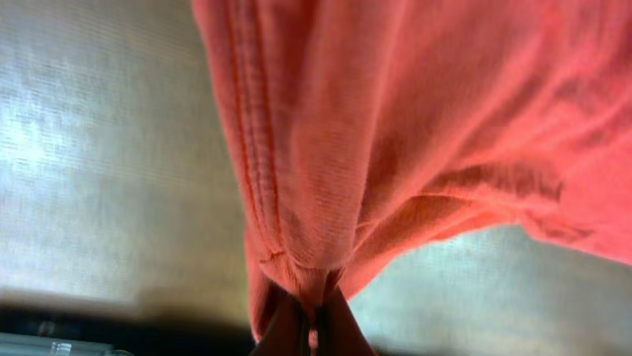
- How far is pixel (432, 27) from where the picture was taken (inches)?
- Around 5.9 in.
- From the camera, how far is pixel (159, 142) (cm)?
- Its depth is about 17.5 cm.
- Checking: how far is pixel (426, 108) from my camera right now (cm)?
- 16.7 cm, roughly.
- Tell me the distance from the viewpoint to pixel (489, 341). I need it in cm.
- 30.8 cm.
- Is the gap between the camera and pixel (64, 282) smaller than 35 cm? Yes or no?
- Yes.
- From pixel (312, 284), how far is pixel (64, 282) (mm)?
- Straight line: 237 mm.
